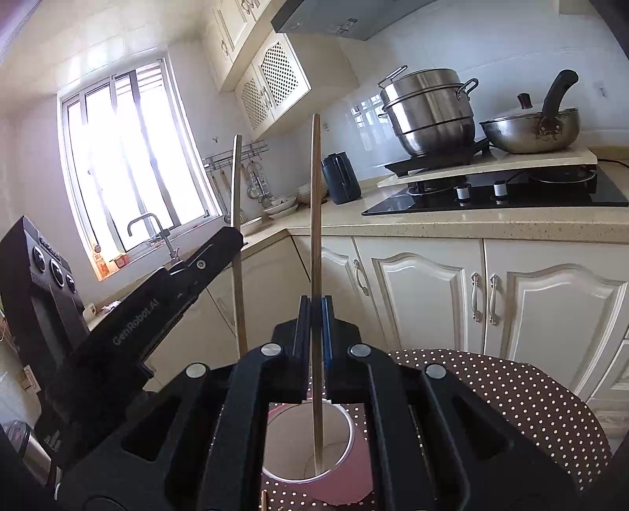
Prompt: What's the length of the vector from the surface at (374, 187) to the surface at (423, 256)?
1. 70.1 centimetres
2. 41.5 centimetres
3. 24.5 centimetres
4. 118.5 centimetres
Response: 1

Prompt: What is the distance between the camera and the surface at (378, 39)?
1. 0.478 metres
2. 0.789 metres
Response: 2

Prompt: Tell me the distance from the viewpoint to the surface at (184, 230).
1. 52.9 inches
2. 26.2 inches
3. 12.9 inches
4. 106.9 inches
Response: 1

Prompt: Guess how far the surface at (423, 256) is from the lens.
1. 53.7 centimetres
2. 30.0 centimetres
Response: 1

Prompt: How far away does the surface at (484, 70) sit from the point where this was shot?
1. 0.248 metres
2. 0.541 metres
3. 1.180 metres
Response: 2

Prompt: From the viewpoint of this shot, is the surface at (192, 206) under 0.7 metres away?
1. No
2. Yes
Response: 1

